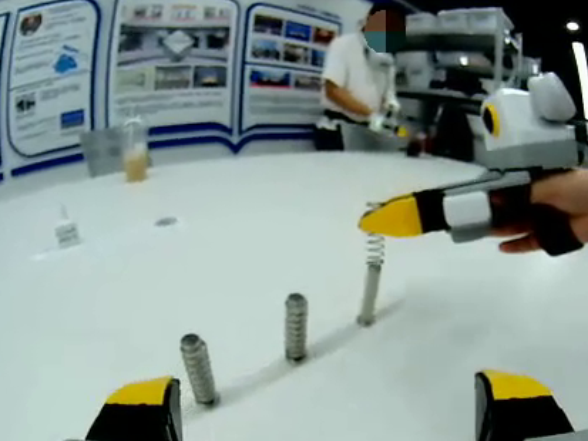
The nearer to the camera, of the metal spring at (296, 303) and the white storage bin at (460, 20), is the metal spring.
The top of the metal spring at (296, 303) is 2 inches above the table.
